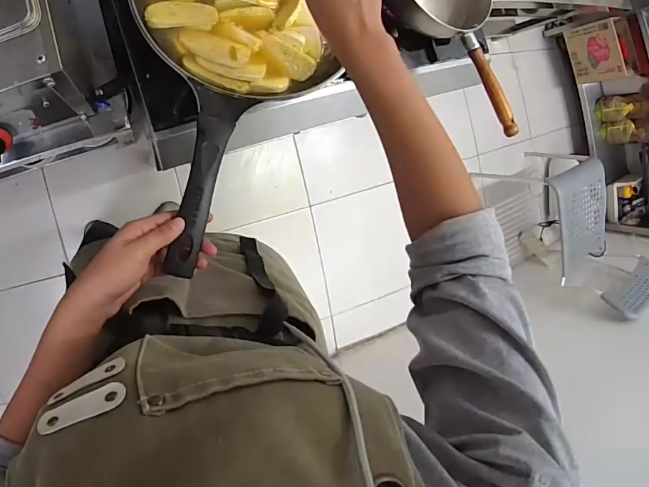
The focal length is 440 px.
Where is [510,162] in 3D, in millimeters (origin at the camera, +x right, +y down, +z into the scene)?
(853, -330, 1811)

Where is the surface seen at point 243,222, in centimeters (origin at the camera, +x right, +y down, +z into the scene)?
(-26.0, -6.9, 138.8)

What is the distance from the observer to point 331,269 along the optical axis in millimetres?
1518

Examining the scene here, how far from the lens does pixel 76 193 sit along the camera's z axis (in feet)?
3.848

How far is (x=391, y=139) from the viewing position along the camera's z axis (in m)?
0.376

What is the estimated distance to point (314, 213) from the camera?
4.820 ft

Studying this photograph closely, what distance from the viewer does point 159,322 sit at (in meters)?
0.403

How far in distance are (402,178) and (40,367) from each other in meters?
0.365

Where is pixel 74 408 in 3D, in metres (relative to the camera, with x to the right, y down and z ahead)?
(-0.142, 0.104, 0.217)

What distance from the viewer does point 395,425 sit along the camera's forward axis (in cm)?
25.3

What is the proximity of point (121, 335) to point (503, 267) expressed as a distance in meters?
0.353

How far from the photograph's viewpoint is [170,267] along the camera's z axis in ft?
1.311

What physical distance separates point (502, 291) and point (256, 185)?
1.137 m

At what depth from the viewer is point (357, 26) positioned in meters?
0.352

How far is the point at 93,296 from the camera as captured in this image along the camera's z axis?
33.2 centimetres
